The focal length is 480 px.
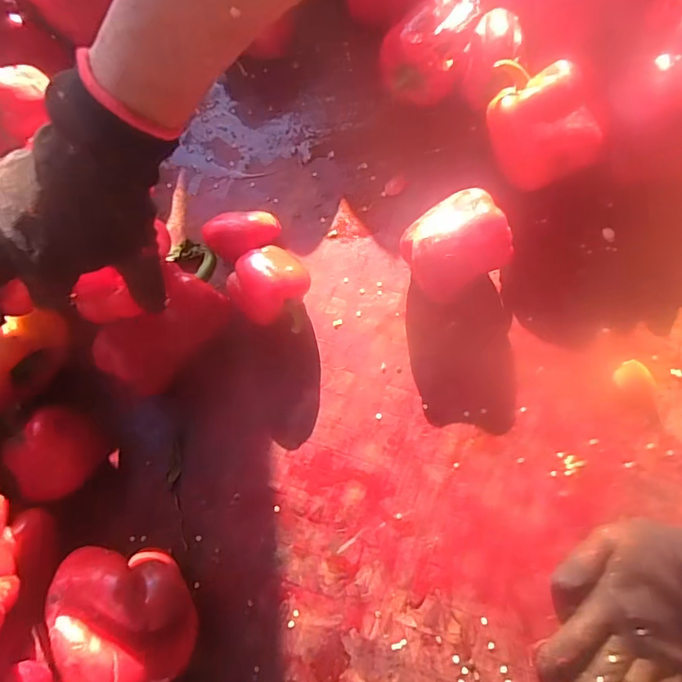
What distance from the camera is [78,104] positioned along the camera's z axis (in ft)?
0.762

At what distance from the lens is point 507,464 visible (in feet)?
1.324

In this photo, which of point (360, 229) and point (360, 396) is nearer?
point (360, 396)

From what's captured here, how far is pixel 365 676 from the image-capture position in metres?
0.364

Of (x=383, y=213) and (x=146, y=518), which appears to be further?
(x=383, y=213)

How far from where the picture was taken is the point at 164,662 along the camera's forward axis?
32.1 centimetres

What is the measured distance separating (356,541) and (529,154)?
1.165ft

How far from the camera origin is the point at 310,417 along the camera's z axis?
416mm

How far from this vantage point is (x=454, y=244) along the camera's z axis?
38.2cm

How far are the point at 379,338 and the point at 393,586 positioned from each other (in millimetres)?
207

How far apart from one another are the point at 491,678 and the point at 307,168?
0.472m

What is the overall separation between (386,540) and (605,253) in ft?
1.076

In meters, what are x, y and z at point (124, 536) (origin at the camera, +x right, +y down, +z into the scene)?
(-0.181, 0.164, 0.398)

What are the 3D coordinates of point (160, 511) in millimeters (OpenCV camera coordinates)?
(-151, 143, 398)

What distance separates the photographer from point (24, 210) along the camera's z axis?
255 millimetres

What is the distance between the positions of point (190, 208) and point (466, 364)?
1.009 ft

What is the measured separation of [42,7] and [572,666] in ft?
2.263

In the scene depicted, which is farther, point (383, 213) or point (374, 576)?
point (383, 213)

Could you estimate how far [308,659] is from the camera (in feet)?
1.206

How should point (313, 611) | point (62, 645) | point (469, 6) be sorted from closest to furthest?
point (62, 645)
point (313, 611)
point (469, 6)

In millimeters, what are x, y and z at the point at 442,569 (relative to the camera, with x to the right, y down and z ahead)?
(82, 185, 384)

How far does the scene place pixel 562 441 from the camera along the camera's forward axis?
0.409 m

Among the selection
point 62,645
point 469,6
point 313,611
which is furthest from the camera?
point 469,6
